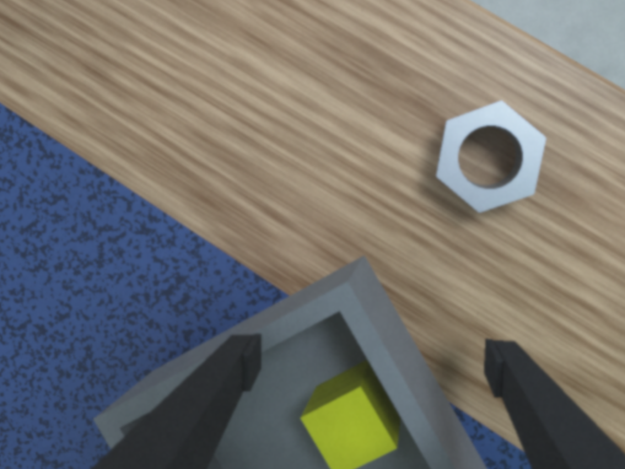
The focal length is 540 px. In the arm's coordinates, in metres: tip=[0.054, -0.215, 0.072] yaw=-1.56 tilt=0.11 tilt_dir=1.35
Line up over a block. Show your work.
Block: pixel (351, 419)
Going straight down, the gripper lands at: (384, 314)
Error right in the picture: about -0.008 m
Error up in the picture: about -0.028 m
Picture right, in the arm's axes = (cos(yaw), sin(yaw)) = (cos(-1.56), sin(-1.56)) = (0.011, -1.000)
Picture up, in the arm's axes = (-sin(yaw), cos(yaw)) = (1.000, 0.011)
Move = error right * picture right + error up * picture up = -0.008 * (0.011, -1.000) + (-0.028) * (1.000, 0.011) = (-0.028, 0.008) m
Goal = tip + move = (0.054, -0.215) + (-0.028, 0.008) = (0.026, -0.207) m
Distance to move = sqrt((-0.028)^2 + 0.008^2) = 0.029 m
Lined up to begin with (within 0.02 m)? 0.029 >= 0.02, so no
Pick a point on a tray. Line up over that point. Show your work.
Tray: pixel (292, 376)
Going straight down, the gripper lands at: (384, 314)
Error right in the picture: about -0.035 m
Error up in the picture: about -0.026 m
Picture right, in the arm's axes = (cos(yaw), sin(yaw)) = (cos(-1.56), sin(-1.56)) = (0.011, -1.000)
Picture up, in the arm's axes = (-sin(yaw), cos(yaw)) = (1.000, 0.011)
Move = error right * picture right + error up * picture up = -0.035 * (0.011, -1.000) + (-0.026) * (1.000, 0.011) = (-0.026, 0.035) m
Goal = tip + move = (0.054, -0.215) + (-0.026, 0.035) = (0.028, -0.180) m
Distance to move = sqrt((-0.026)^2 + 0.035^2) = 0.044 m
Lined up to begin with (within 0.02 m)? 0.044 >= 0.02, so no
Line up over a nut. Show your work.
Nut: pixel (521, 168)
Going straight down, the gripper lands at: (384, 314)
Error right in the picture: about 0.045 m
Error up in the picture: about 0.057 m
Picture right, in the arm's axes = (cos(yaw), sin(yaw)) = (cos(-1.56), sin(-1.56)) = (0.011, -1.000)
Picture up, in the arm's axes = (-sin(yaw), cos(yaw)) = (1.000, 0.011)
Move = error right * picture right + error up * picture up = 0.045 * (0.011, -1.000) + 0.057 * (1.000, 0.011) = (0.057, -0.044) m
Goal = tip + move = (0.054, -0.215) + (0.057, -0.044) = (0.111, -0.259) m
Distance to move = sqrt(0.057^2 + (-0.044)^2) = 0.072 m
Lined up to begin with (within 0.02 m)? 0.072 >= 0.02, so no
